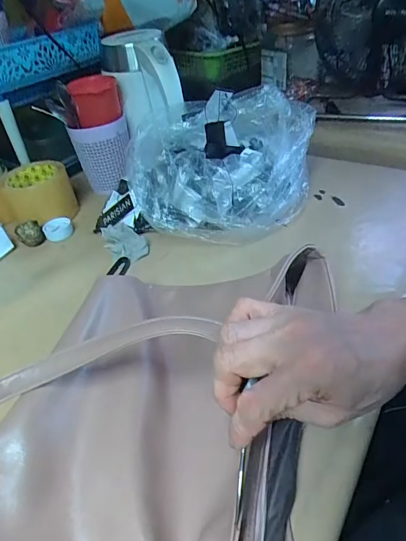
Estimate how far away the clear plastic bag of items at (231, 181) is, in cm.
56.3
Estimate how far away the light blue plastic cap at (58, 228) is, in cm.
60.2
